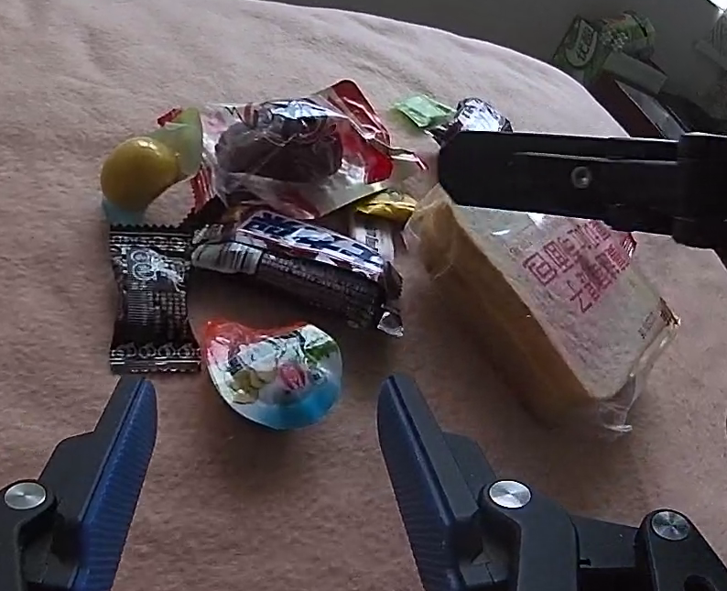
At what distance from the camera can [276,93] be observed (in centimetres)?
27.3

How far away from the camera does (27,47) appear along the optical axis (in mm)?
222

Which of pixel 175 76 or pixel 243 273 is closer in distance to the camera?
pixel 243 273

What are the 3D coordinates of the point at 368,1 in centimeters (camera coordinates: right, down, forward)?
(2.0, -43.6, 76.5)

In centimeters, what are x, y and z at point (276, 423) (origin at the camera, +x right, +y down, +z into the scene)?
(-2.3, 3.5, 15.1)

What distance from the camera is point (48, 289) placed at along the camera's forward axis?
0.16 m

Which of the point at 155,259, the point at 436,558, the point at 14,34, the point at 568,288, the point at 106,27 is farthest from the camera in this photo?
the point at 106,27

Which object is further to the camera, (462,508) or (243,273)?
(243,273)

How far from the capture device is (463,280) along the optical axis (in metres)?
0.21

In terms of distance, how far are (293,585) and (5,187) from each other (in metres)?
0.17

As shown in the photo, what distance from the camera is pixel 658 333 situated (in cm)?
20.9

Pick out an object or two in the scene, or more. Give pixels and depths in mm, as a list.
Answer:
- jelly cup (276, 377): 156 mm

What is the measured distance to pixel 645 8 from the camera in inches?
35.57

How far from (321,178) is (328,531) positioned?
0.13m

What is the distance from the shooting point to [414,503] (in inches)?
3.68

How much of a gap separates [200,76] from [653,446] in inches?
11.00

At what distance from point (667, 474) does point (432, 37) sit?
1.146 feet

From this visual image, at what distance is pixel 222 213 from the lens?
0.627ft
